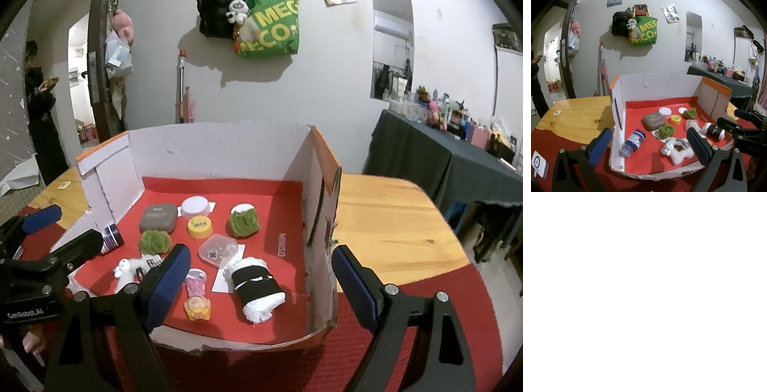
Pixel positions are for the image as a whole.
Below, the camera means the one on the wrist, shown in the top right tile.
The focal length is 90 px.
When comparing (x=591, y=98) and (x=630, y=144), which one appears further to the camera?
(x=591, y=98)

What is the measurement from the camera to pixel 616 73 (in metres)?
1.09

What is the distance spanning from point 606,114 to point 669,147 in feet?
0.68

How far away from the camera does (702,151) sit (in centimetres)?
6.2

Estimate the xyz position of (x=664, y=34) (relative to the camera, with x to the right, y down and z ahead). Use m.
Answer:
(0.192, -0.864, 0.897)

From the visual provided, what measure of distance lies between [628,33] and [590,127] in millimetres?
987

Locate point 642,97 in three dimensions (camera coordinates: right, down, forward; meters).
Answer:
(-0.020, -0.015, 0.266)

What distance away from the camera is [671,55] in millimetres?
1063

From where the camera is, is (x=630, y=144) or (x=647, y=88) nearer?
(x=630, y=144)

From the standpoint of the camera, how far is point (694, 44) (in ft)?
3.29

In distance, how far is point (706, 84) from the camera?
0.818ft

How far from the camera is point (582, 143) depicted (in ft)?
0.51

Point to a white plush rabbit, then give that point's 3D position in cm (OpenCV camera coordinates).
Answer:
(676, 148), at (5.1, 8.7, 14.7)

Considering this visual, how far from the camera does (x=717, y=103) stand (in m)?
0.21

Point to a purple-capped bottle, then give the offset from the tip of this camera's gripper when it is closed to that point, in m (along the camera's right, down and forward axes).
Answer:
(632, 143), offset (-0.027, 0.036, 0.013)

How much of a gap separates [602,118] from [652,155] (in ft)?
0.59

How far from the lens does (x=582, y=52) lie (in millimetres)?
848

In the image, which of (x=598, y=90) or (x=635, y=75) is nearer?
(x=635, y=75)

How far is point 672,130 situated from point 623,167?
120 mm
